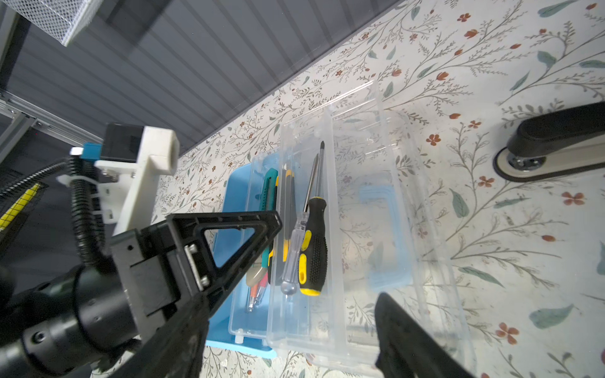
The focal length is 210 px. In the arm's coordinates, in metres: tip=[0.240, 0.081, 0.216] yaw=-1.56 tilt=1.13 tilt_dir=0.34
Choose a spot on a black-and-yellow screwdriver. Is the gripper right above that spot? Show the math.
Black-and-yellow screwdriver: at (314, 251)
Going straight down, the gripper lands at: (393, 317)
Gap right in the image ≈ -0.028 m
Gap up in the image ≈ 0.044 m
Image right, in the arm's axes = (cos(yaw), sin(yaw)) = (cos(-1.56), sin(-1.56)) = (0.011, -1.000)
Image up, in the arm's axes = (-sin(yaw), cos(yaw)) = (1.000, 0.011)
Move = gap right × image right + gap up × image up = -0.028 × (0.011, -1.000) + 0.044 × (1.000, 0.011) = (0.044, 0.028) m
Target = tip + move = (0.240, 0.081) + (0.044, 0.028) = (0.284, 0.109) m
Length of the move = √(0.044² + 0.028²) = 0.052 m
Lined up (within 0.02 m)? 0.052 ≥ 0.02, so no
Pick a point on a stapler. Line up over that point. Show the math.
Stapler: at (543, 156)
Going straight down, the gripper lands at: (393, 317)
Gap right in the image ≈ 0.169 m
Gap up in the image ≈ 0.116 m
Image right, in the arm's axes = (cos(yaw), sin(yaw)) = (cos(-1.56), sin(-1.56)) = (0.011, -1.000)
Image up, in the arm's axes = (-sin(yaw), cos(yaw)) = (1.000, 0.011)
Move = gap right × image right + gap up × image up = 0.169 × (0.011, -1.000) + 0.116 × (1.000, 0.011) = (0.118, -0.168) m
Target = tip + move = (0.240, 0.081) + (0.118, -0.168) = (0.358, -0.087) m
Length of the move = √(0.118² + (-0.168)²) = 0.205 m
Lined up to begin with (within 0.02 m)? 0.205 ≥ 0.02, so no
